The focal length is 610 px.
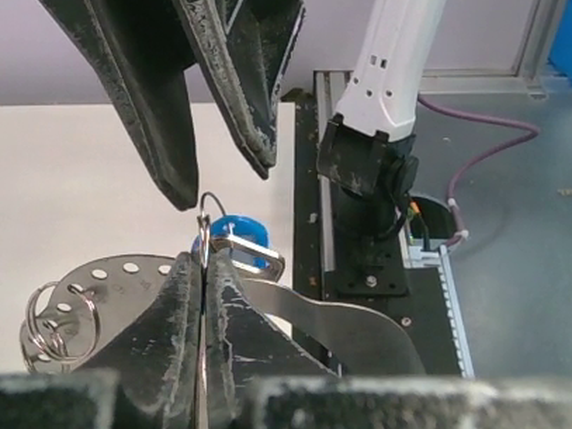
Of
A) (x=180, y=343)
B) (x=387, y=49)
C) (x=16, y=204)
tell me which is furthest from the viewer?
(x=16, y=204)

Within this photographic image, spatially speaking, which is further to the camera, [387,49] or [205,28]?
[387,49]

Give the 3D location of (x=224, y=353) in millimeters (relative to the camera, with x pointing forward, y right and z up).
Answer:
(87, -9, -20)

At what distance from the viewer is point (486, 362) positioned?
580 millimetres

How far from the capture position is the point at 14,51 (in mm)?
869

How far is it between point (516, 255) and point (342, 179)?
21.3 centimetres

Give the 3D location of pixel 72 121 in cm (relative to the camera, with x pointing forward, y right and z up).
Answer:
(84.4, -31.2, 13.5)

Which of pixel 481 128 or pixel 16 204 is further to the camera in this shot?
pixel 481 128

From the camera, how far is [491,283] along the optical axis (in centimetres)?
64.4

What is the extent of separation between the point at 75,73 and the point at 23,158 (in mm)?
182

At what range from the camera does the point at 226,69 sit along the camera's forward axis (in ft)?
0.466

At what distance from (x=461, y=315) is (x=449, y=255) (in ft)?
0.250

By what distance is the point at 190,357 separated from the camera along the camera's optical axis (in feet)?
0.282

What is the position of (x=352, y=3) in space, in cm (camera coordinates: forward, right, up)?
(83.2, 8.8, 28.9)

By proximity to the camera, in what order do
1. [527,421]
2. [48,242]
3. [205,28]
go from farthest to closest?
[48,242] > [205,28] > [527,421]

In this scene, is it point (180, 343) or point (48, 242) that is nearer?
point (180, 343)

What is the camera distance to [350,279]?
64.0 centimetres

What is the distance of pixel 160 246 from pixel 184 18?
55.4 centimetres

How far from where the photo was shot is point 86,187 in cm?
74.9

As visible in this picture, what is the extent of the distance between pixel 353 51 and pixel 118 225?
16.88 inches

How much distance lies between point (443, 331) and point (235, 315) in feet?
1.742

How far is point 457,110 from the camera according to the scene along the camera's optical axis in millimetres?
854

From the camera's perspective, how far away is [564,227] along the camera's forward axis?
0.698m
